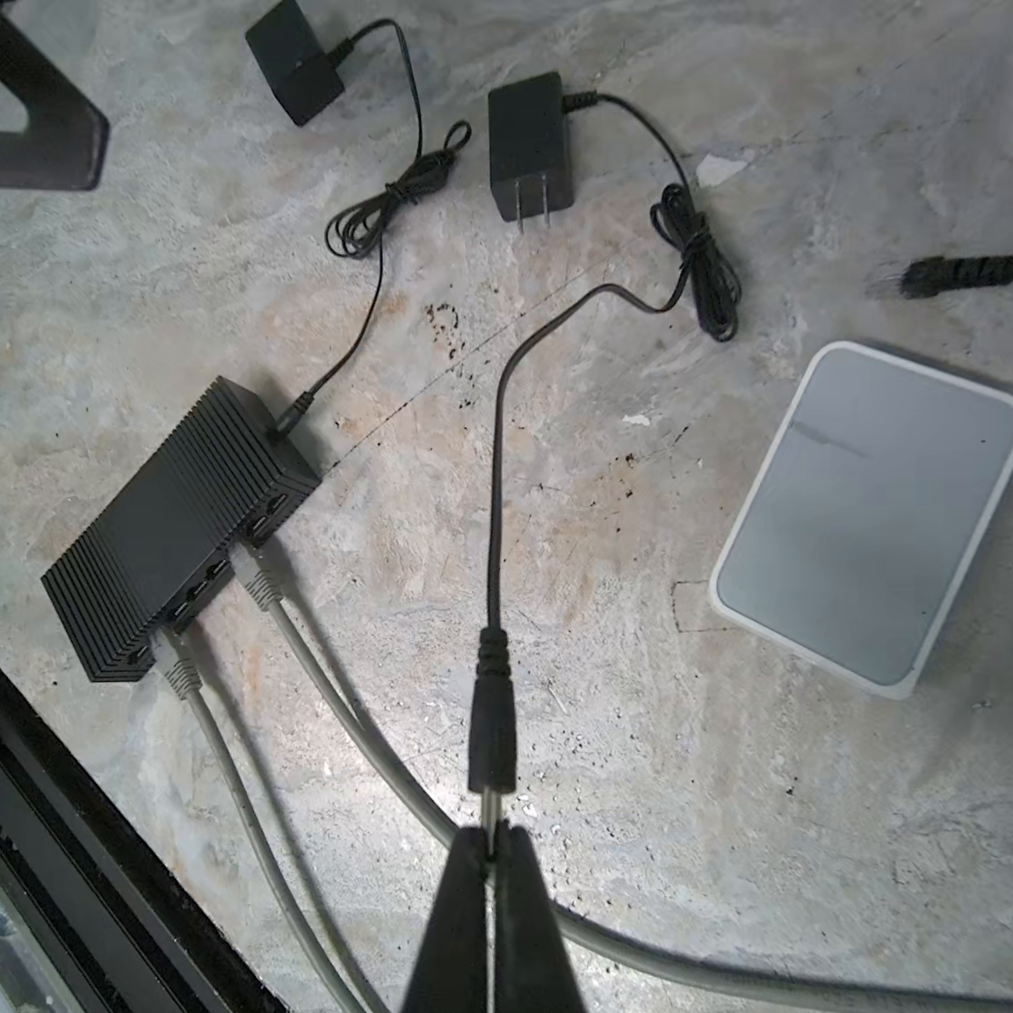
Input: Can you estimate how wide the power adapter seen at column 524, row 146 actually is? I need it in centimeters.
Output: ~3.7 cm
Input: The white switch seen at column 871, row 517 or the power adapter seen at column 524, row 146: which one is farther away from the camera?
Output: The power adapter
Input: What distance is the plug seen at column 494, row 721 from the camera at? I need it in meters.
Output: ~0.101 m
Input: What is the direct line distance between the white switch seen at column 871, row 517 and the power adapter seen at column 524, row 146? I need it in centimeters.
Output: ~20.4 cm
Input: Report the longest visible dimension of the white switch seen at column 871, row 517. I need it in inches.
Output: ~4.1 in
